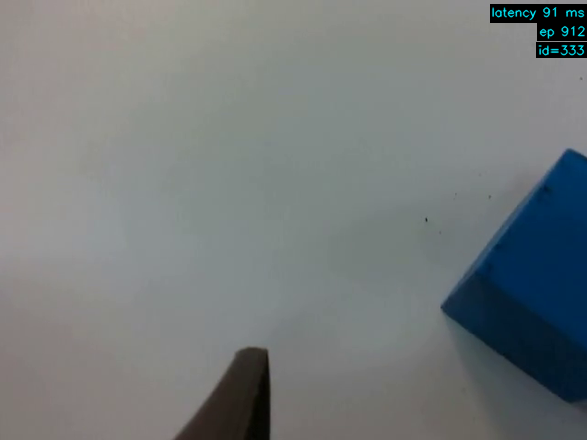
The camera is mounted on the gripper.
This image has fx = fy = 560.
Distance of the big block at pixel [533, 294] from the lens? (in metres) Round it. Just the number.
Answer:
0.15
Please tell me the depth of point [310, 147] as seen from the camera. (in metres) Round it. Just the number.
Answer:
0.23
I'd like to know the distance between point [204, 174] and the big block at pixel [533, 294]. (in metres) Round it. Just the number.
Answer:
0.13
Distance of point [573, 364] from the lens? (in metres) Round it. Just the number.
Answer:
0.15
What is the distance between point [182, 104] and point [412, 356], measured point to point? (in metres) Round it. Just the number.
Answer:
0.14
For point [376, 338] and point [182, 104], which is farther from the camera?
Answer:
point [182, 104]
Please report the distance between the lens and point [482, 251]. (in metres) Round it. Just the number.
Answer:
0.20
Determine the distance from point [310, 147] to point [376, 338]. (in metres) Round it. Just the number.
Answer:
0.08
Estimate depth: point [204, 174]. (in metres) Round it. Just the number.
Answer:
0.22
